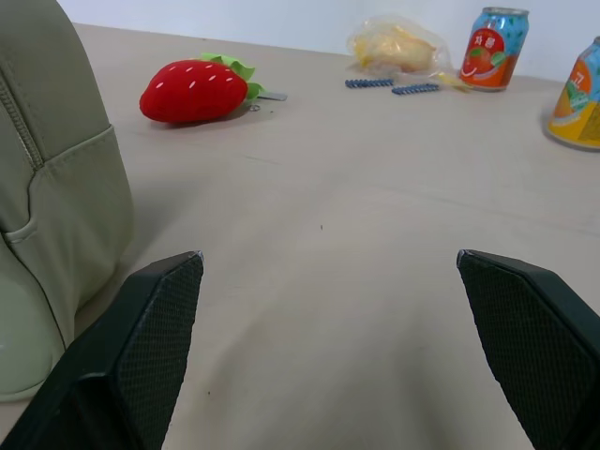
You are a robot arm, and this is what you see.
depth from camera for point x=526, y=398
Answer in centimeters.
7.4 cm
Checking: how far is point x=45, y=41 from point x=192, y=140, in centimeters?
19.5 cm
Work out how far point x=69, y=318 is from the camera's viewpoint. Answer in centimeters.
13.9 cm
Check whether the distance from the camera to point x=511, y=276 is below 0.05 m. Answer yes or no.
no
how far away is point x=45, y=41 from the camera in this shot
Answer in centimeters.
12.5 cm
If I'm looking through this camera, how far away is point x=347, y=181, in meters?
0.269 m
